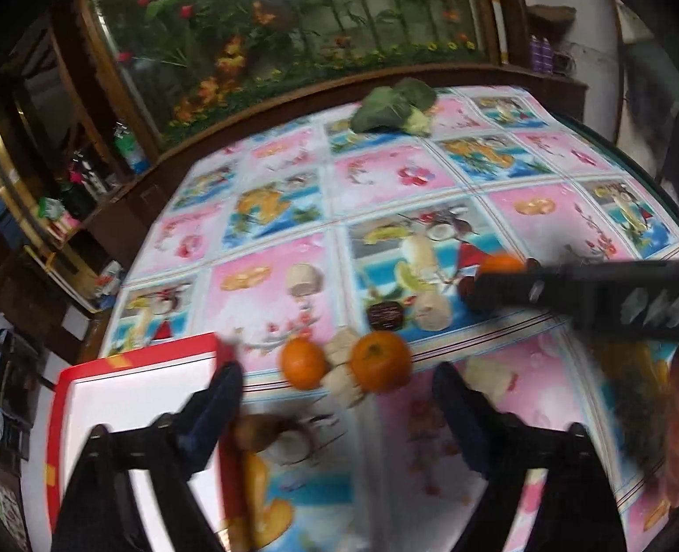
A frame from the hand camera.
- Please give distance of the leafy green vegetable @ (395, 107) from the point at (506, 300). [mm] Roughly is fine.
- Measured point to point, the leafy green vegetable @ (395, 107) and the point at (506, 300) are 343 mm apart.
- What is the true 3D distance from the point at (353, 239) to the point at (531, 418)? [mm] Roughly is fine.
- The actual distance between the point at (353, 239) and the point at (531, 418) is close to 197 mm.
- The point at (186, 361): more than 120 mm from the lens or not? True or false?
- true
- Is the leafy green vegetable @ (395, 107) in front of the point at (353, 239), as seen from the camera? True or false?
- false
